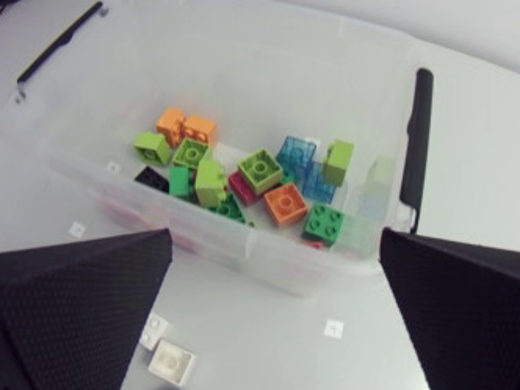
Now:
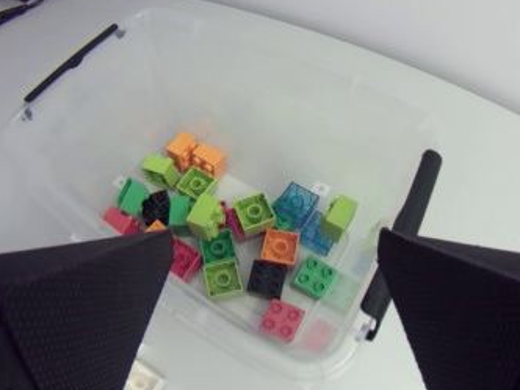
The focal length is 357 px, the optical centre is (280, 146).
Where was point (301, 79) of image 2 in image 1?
[290, 29]
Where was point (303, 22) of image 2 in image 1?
out of view
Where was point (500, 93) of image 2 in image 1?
[462, 41]
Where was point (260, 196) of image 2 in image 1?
[262, 153]
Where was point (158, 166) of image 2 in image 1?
[150, 143]
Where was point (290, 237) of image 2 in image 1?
[293, 192]
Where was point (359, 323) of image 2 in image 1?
[401, 218]
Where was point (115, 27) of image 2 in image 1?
[99, 5]
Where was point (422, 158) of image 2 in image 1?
[416, 78]
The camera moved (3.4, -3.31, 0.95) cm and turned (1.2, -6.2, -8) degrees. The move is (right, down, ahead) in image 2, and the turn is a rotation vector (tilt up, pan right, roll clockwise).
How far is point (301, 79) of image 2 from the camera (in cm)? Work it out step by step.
In image 1: (290, 29)
Lens distortion: small
With the camera's turn undone = (290, 29) rotated by (-1.2, 6.2, 8) degrees = (344, 41)
Parallax in x = 344 - 301 = 43 px
Pixels from centre = 344 - 280 = 64 px
Depth = (focal length * move right - pixels from centre * move ahead) / parallax = (357 * 3.4 - 64 * 0.95) / 43 = (1213.8 - 60.8) / 43 = 1153 / 43 = 26.8 cm
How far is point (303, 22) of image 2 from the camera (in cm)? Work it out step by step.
In image 1: out of view, so can't triangulate
Estimated depth: about 58.6 cm
